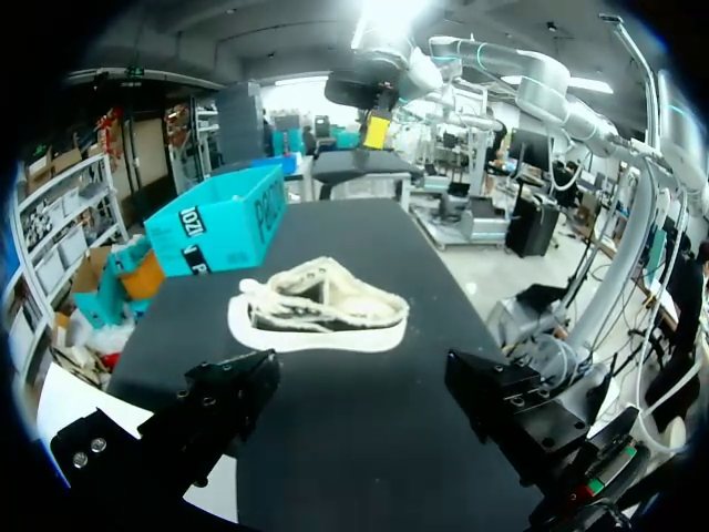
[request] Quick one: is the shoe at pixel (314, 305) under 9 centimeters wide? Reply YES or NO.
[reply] NO.
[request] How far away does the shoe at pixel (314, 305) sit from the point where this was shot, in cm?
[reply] 27
